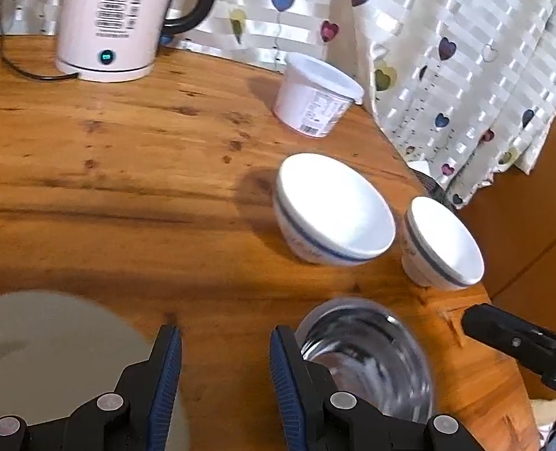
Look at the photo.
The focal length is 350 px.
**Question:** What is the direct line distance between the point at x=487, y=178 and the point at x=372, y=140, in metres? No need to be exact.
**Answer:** 0.62

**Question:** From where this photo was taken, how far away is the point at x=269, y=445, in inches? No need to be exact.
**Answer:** 7

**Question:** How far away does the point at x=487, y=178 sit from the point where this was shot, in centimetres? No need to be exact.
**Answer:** 95

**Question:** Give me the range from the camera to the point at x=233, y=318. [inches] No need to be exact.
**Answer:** 9

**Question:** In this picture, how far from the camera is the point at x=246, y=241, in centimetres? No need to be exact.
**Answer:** 29

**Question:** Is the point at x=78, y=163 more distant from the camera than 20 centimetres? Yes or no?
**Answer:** Yes

